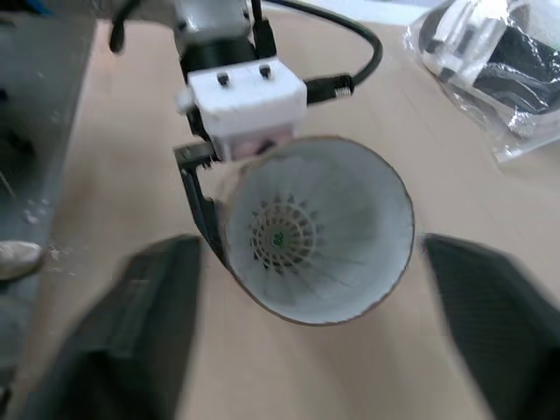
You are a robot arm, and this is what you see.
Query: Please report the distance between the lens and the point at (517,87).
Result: 42.8 centimetres
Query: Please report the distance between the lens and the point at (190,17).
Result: 19.1 centimetres
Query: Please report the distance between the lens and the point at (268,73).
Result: 15.9 centimetres
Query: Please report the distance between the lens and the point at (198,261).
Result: 9.5 centimetres
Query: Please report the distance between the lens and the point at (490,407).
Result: 7.2 centimetres
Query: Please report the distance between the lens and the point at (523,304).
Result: 6.3 centimetres
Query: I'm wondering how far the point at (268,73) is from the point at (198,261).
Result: 10.3 centimetres
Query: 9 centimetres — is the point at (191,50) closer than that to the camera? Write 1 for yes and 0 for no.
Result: 0
